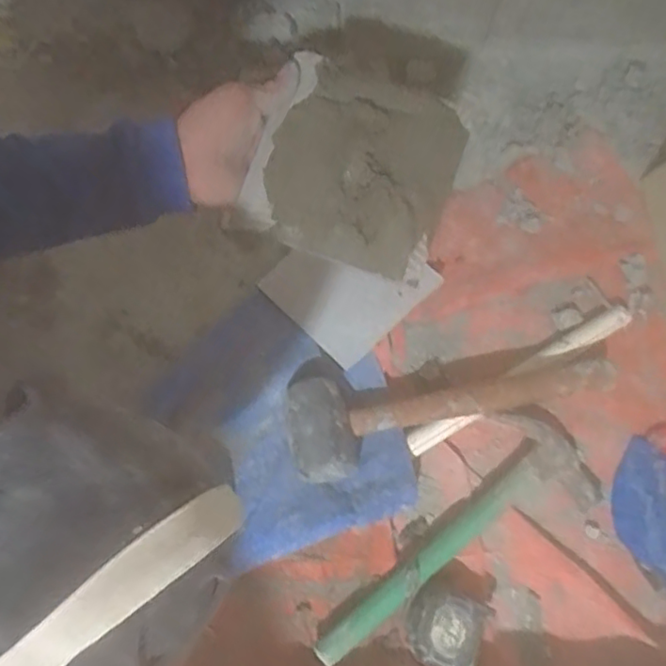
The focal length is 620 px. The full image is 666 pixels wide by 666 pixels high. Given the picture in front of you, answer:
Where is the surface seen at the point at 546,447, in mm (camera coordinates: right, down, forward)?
(215, 116, 626)

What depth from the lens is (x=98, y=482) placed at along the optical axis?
8.74 inches

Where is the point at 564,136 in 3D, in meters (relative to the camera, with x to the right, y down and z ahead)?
(0.285, -0.241, 0.761)

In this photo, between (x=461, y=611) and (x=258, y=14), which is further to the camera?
(x=258, y=14)

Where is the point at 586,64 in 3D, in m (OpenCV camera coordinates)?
(0.336, -0.356, 0.820)

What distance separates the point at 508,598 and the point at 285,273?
0.411 metres

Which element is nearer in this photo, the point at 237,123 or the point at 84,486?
the point at 84,486

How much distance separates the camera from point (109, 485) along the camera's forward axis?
0.223 m

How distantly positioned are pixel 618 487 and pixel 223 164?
505mm

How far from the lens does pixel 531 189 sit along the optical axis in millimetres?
758

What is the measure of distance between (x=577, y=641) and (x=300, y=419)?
33.4cm

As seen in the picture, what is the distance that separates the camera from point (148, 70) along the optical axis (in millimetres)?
824

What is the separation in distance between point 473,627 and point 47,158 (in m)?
0.520

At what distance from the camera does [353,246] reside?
44.8cm

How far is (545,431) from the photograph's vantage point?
63.7 cm

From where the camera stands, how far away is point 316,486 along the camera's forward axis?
61.0 cm

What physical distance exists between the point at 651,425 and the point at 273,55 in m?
0.635

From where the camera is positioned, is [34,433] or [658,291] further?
[658,291]

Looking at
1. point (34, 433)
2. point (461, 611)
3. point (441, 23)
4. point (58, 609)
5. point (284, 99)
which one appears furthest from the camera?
point (441, 23)

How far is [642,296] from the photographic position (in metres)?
0.696

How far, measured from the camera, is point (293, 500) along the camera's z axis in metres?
0.603

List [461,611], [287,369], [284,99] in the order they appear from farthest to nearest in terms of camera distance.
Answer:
1. [287,369]
2. [461,611]
3. [284,99]

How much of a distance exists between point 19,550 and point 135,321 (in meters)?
0.525
